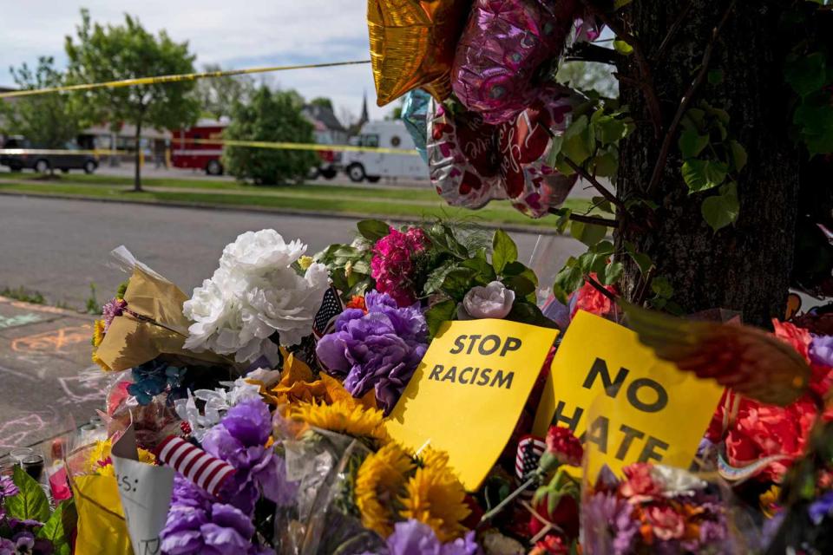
The object referred to as the heart-shaped balloon at pixel [501, 155] is roughly 42 centimeters long.
